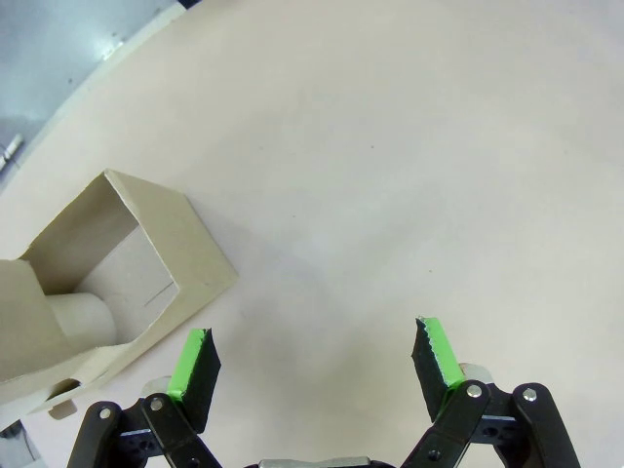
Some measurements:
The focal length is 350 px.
Report the depth value at the cardboard carrier located at (118, 283). Answer in mm. A rough figure will do.
264 millimetres.
Checking: how far is the spot at pixel (454, 24) from my camera right now in mm? A rough figure will do.
240 millimetres.
Estimate depth: the spot at pixel (132, 18). Answer in mm. A rough figure will do.
1358 millimetres.
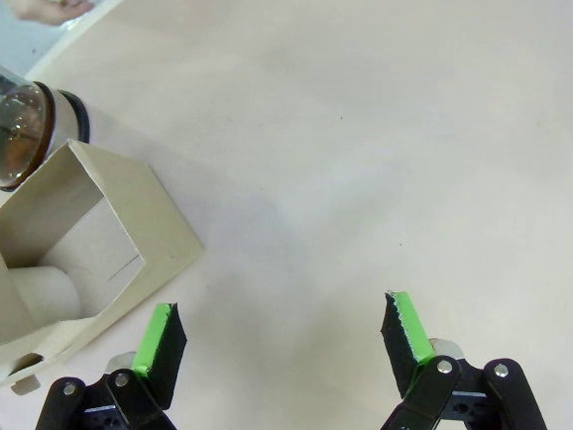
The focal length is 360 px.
Report the depth value at the brown cardboard carrier located at (72, 238). Answer in mm. A rough figure will do.
263 millimetres.
Checking: how far is the spot at pixel (3, 147) from my camera right now in mm? A rough figure will do.
197 millimetres.
Estimate depth: the spot at pixel (203, 27). Answer in mm. A rough figure will do.
262 millimetres.
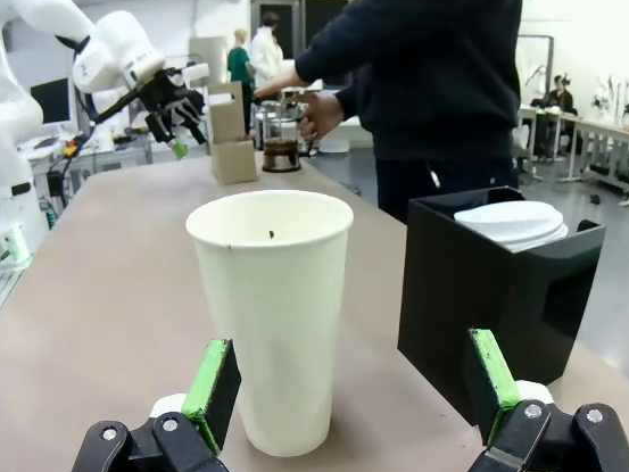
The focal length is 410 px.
Report the depth value at the black square box located at (497, 299). Answer in mm. A rough figure will do.
232 millimetres.
Checking: how far is the spot at pixel (362, 392) from my camera right now in mm? A rough figure will do.
311 millimetres.
Estimate depth: the tall white tapered paper cup located at (270, 322). Answer in mm. A rough figure will do.
200 millimetres.
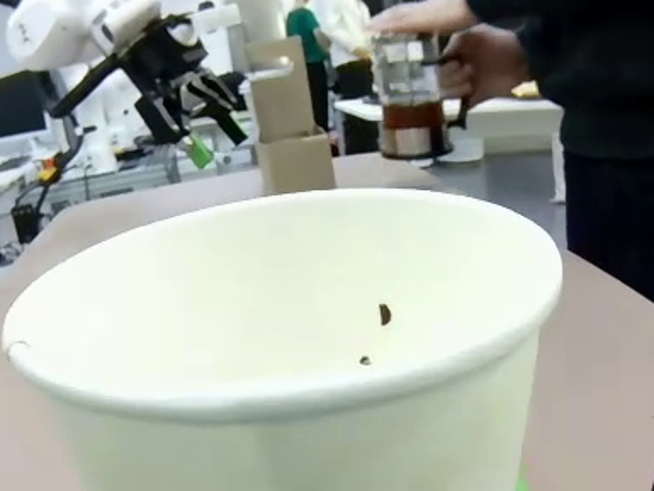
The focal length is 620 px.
Report the depth value at the cup located at (301, 428). Answer in mm. A rough figure will do.
62 millimetres.
Checking: how far is the spot at pixel (39, 221) from my camera right now in mm? A rough figure will do.
2249 millimetres.
Estimate depth: the spot at pixel (354, 456). Answer in mm. A rough figure will do.
65 millimetres.
